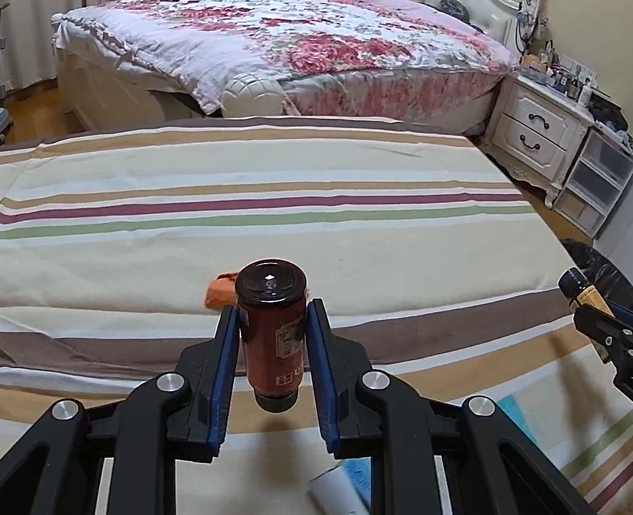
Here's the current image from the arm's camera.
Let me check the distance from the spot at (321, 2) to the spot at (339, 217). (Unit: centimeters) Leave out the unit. 181.2
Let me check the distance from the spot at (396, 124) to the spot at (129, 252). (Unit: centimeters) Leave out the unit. 35.4
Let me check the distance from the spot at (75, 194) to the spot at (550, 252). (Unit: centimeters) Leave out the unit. 44.4
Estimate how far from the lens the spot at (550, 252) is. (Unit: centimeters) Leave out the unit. 29.2
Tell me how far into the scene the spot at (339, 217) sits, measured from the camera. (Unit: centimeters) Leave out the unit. 27.7
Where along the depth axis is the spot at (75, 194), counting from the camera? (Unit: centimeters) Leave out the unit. 24.7
